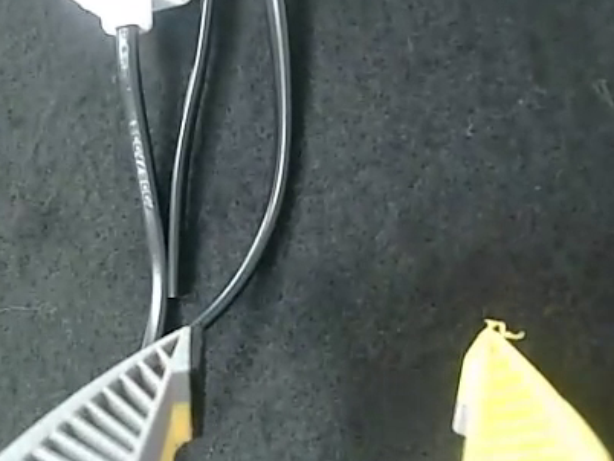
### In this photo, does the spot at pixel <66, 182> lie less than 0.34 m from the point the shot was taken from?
Yes

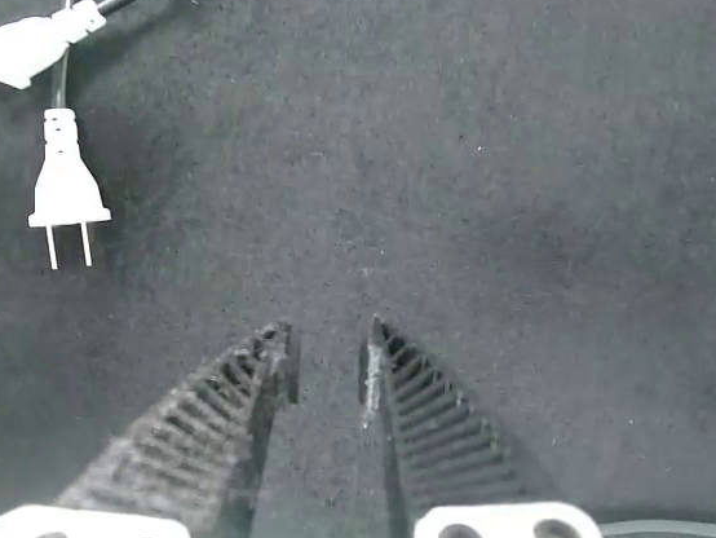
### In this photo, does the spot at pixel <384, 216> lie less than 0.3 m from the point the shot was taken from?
Yes

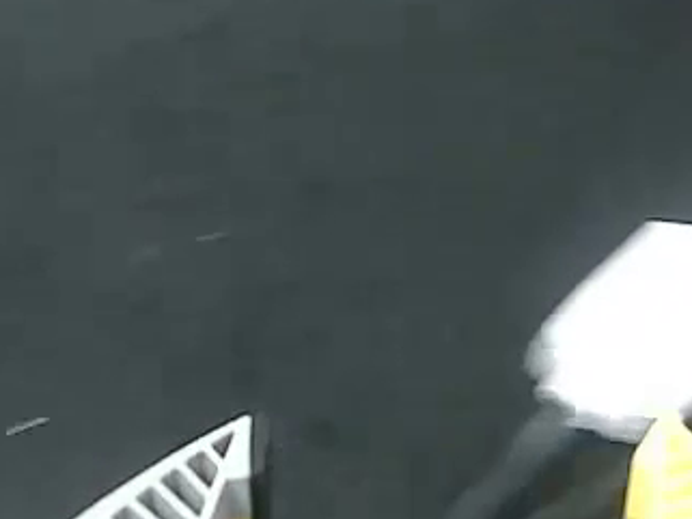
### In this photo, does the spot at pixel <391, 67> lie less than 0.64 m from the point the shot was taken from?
Yes

